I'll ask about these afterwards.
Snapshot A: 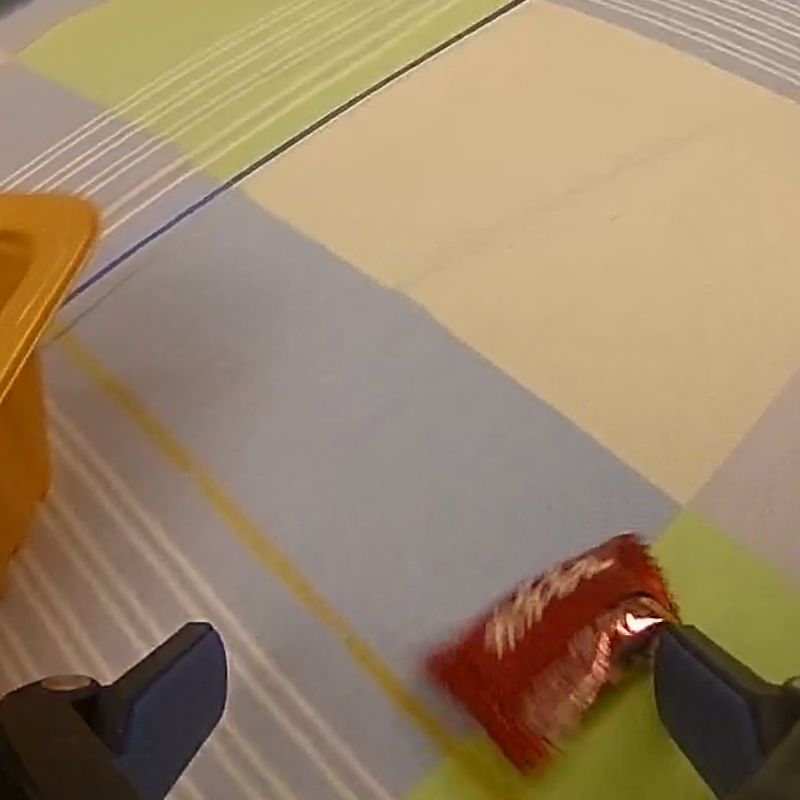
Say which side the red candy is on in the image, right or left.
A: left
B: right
B
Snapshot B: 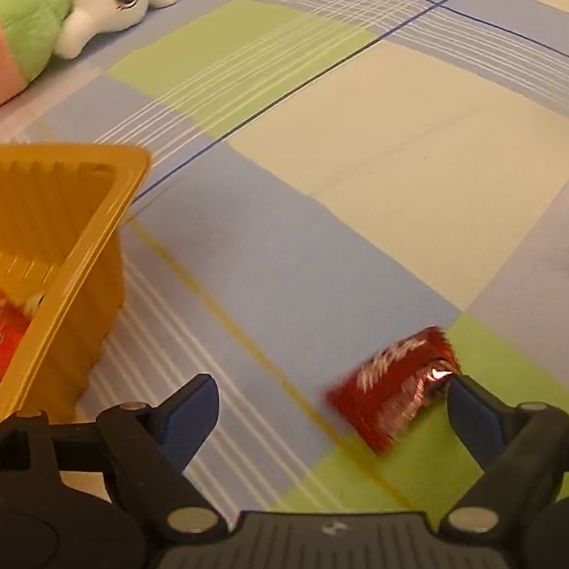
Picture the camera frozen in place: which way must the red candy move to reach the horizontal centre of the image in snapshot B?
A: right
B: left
B
